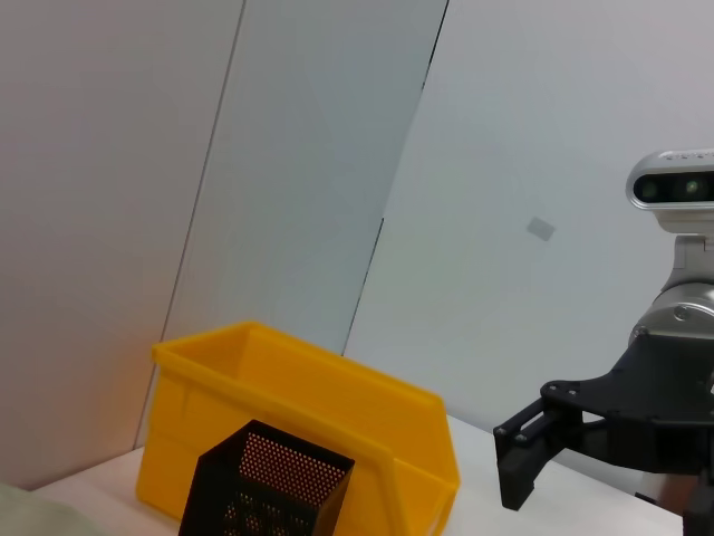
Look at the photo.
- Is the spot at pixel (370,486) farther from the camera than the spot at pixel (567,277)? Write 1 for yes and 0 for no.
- 0
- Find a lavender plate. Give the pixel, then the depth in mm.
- not in view
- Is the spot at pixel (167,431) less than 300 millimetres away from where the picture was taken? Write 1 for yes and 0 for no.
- 0
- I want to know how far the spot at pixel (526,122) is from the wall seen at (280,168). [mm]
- around 370 millimetres
